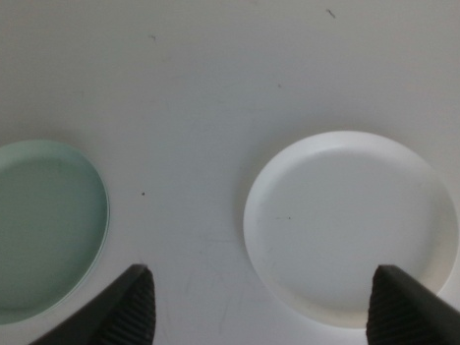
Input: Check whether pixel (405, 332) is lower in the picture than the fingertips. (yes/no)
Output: Yes.
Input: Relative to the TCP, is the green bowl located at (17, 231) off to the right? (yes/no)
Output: No.
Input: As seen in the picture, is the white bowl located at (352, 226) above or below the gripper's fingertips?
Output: Above.
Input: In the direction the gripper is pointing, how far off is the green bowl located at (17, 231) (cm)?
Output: 30.4
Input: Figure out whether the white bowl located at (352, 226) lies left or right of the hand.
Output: right
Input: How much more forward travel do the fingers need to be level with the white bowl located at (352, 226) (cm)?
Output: 27.3
